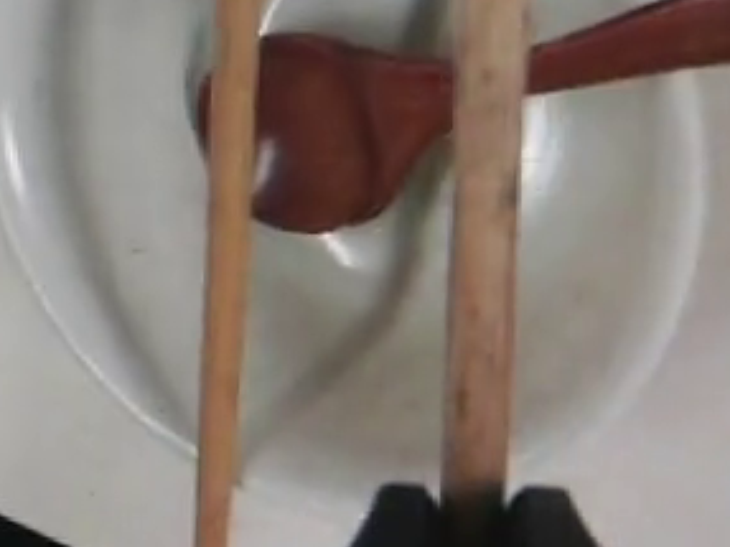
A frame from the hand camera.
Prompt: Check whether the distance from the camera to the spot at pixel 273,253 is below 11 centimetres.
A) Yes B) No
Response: B) No

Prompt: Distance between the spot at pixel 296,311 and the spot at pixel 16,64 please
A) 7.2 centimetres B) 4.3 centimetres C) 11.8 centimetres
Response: A) 7.2 centimetres

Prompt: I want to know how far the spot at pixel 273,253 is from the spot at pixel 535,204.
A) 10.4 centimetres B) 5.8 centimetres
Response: B) 5.8 centimetres

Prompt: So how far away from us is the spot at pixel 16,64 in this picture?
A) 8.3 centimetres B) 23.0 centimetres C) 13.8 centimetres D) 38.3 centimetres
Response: B) 23.0 centimetres

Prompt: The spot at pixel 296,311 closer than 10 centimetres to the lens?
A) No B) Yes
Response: A) No

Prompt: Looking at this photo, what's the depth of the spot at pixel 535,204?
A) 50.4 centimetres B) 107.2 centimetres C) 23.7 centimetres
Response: C) 23.7 centimetres

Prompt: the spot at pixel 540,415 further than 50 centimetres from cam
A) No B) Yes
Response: A) No

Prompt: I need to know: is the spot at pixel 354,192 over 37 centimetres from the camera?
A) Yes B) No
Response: B) No

